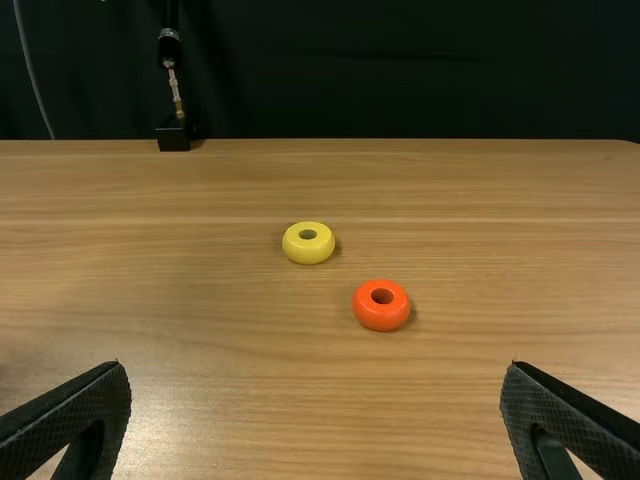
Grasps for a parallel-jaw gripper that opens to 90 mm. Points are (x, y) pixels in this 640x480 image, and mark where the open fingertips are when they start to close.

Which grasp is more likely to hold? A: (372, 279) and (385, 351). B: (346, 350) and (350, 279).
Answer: A

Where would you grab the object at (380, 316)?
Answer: [[339, 305], [422, 318]]

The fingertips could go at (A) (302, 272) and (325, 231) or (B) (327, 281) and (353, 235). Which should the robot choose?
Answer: A

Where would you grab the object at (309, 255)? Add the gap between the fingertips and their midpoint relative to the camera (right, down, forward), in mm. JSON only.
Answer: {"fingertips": [[271, 250], [344, 248]], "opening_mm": 69, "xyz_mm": [-5, 7, 367]}

